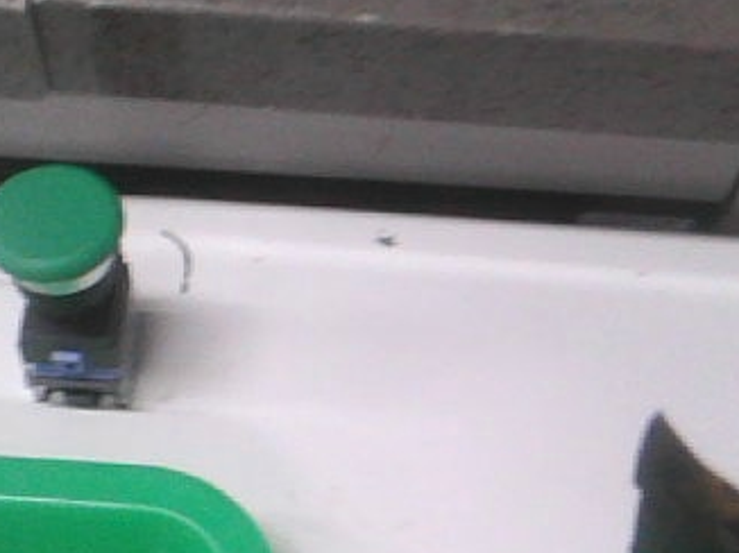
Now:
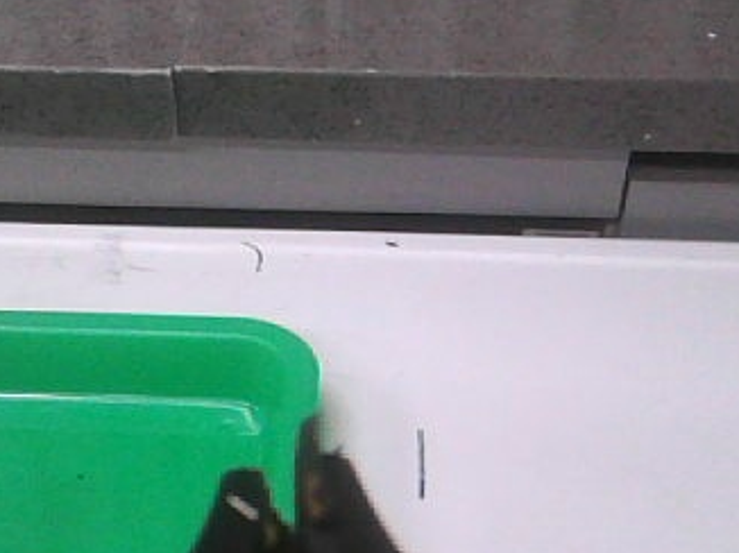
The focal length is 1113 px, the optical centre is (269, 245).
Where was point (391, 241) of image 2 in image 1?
[384, 235]
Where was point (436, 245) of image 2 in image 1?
[449, 248]
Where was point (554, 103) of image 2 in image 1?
[669, 78]
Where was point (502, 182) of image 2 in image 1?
[558, 158]
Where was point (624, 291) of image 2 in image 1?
[730, 351]
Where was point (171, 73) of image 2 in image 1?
[27, 6]
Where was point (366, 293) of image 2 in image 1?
[343, 348]
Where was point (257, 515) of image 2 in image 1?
on the gripper
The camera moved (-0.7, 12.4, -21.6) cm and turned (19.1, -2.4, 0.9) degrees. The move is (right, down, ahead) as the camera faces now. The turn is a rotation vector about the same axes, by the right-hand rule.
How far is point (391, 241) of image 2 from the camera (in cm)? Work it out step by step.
Match in image 1: (384, 235)
Lens distortion: small
With the camera's turn undone = (384, 235) rotated by (-19.1, 2.4, -0.9) degrees = (442, 618)
Parallax in y = 618 − 241 = 377 px
Pixels from centre = 618 − 245 = 373 px
Depth = (focal length × move down − pixels from centre × move ahead) / parallax = (1113 × 12.4 − 373 × (-21.6)) / 377 = (13801.2 − (-8056.8)) / 377 = 21858 / 377 = 58.0 cm
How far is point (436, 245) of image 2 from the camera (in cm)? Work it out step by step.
Match in image 1: (449, 248)
Lens distortion: small
With the camera's turn undone = (449, 248) rotated by (-19.1, 2.4, -0.9) degrees = (513, 632)
Parallax in y = 632 − 245 = 387 px
Pixels from centre = 632 − 245 = 387 px
Depth = (focal length × move down − pixels from centre × move ahead) / parallax = (1113 × 12.4 − 387 × (-21.6)) / 387 = (13801.2 − (-8359.2)) / 387 = 22160.4 / 387 = 57.3 cm
